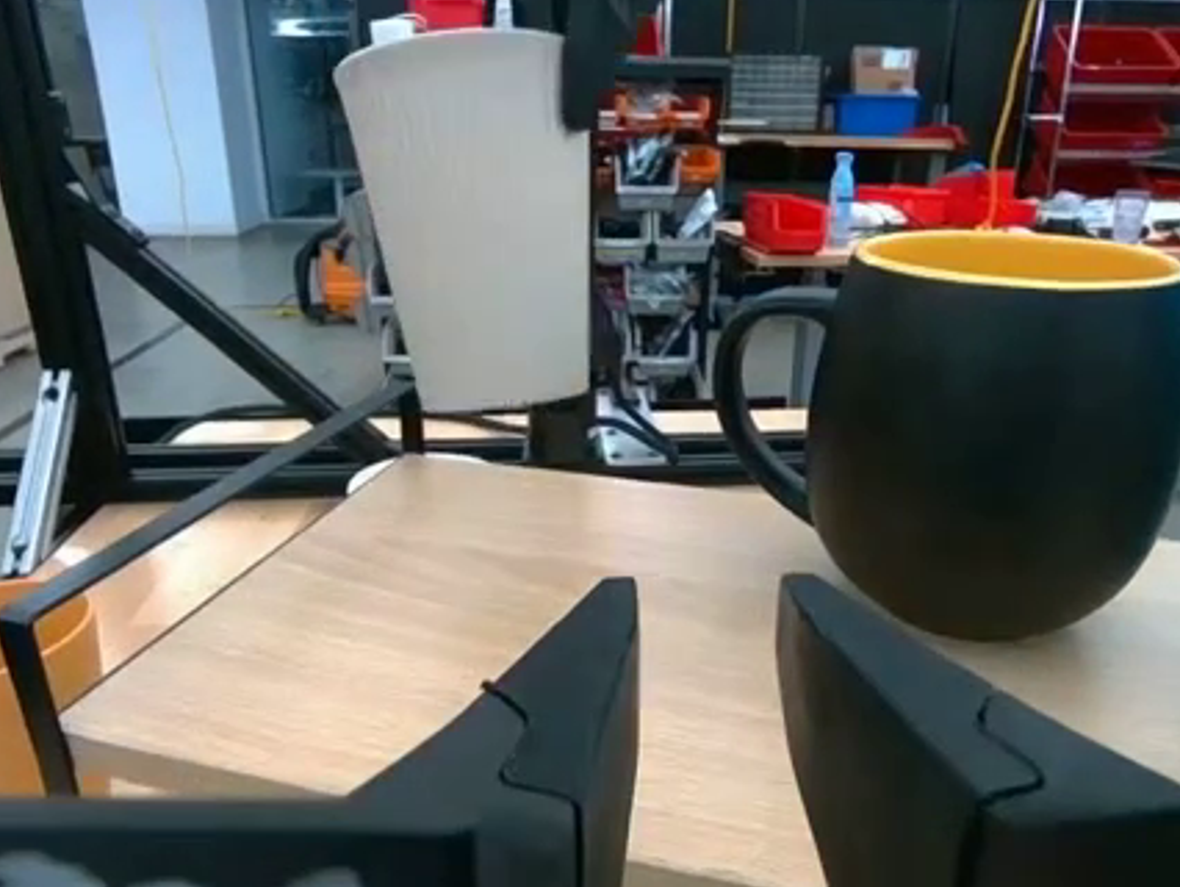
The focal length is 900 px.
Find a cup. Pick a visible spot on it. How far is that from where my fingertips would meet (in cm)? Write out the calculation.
Where the fingertips would meet: at (707, 609), depth ≈ 10.9 cm
Cup: at (466, 220), depth ≈ 26.7 cm
Forward = object depth - fingertip depth = 26.7 - 10.9 = 15.8 cm
Right of the fingertips ≈ -5.6 cm
Down from the fingertips ≈ -8.9 cm
Distance = √(forward² + right² + down²) = √(15.8² + (-5.6)² + (-8.9)²) = 19.0 cm
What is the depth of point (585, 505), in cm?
35.1
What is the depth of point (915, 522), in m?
0.240
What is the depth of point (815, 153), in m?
3.934
